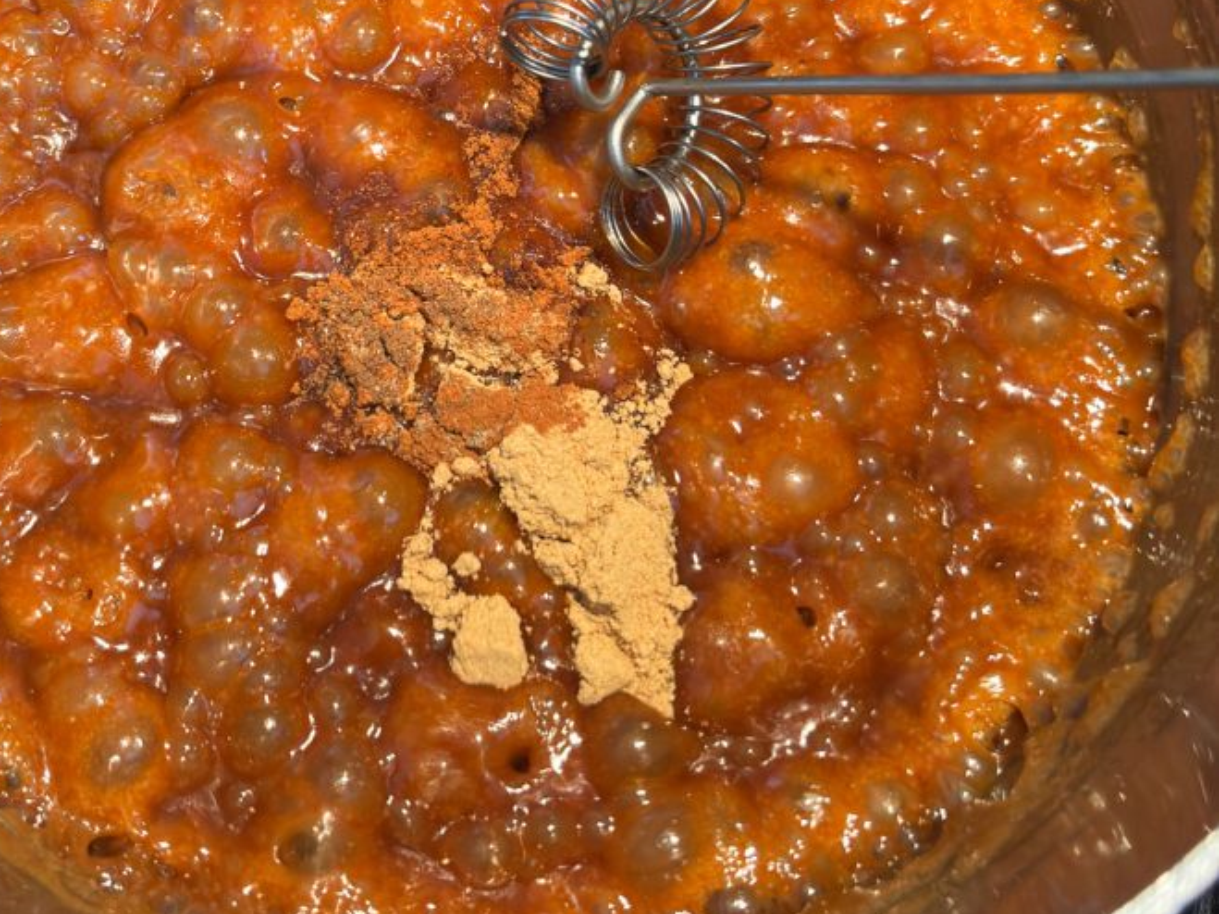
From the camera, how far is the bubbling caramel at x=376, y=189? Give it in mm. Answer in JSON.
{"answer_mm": 239}
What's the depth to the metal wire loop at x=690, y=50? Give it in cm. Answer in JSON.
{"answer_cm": 23}
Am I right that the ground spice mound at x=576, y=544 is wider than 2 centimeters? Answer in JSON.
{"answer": true}
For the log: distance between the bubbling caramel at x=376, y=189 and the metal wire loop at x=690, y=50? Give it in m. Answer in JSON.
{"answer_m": 0.05}
